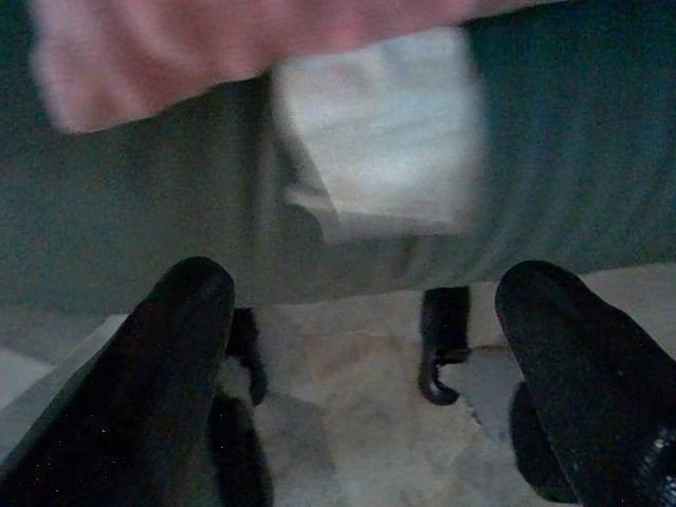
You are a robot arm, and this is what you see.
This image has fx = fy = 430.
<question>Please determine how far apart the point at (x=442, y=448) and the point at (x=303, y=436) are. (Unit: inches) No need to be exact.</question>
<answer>8 inches.</answer>
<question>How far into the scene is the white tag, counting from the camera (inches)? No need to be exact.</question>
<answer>5 inches.</answer>
